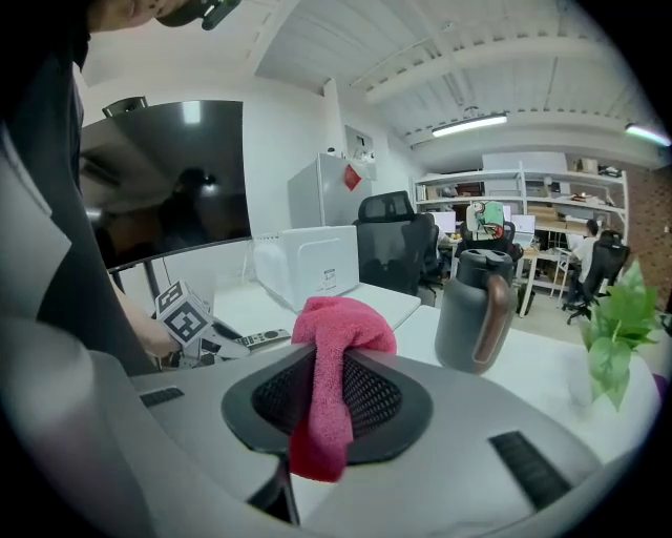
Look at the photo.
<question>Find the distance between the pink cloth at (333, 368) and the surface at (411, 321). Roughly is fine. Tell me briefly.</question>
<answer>Roughly 390 millimetres.</answer>
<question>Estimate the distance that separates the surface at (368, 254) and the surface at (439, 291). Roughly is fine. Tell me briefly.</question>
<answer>Estimated: 1842 millimetres.</answer>
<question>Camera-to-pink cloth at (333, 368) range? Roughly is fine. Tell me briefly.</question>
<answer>About 92 millimetres.</answer>
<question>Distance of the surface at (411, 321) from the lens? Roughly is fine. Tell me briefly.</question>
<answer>404 millimetres, roughly.</answer>
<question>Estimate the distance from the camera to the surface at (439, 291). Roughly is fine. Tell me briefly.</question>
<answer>About 2127 millimetres.</answer>
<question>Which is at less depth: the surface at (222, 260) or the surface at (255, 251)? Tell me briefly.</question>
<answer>Should be the surface at (255, 251).</answer>
